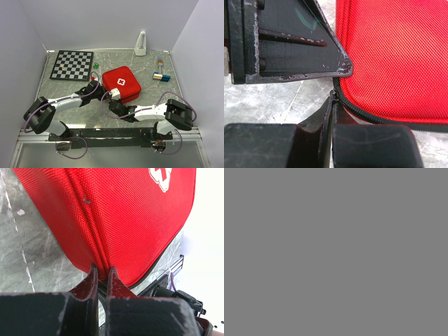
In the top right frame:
(1) What distance separates the black zipper at (370, 117) from the camera in inches? Format: JSON
Solution: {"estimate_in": 4.3}
(2) What distance separates the point at (440, 93) from the camera in inches? Format: JSON
Solution: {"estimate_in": 4.3}
(3) What distance separates the point at (392, 26) from the camera in inches? Format: JSON
Solution: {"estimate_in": 4.8}
(4) What distance separates the point at (354, 35) from the camera in inches? Format: JSON
Solution: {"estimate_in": 4.9}
